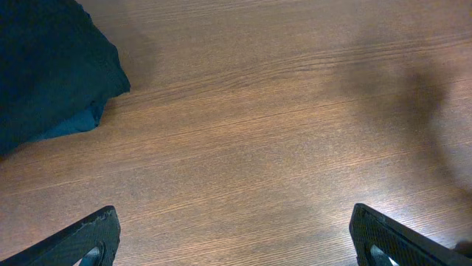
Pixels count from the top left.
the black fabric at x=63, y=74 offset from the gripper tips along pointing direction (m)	0.249
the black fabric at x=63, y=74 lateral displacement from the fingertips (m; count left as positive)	0.233
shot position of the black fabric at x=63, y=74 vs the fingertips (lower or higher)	higher
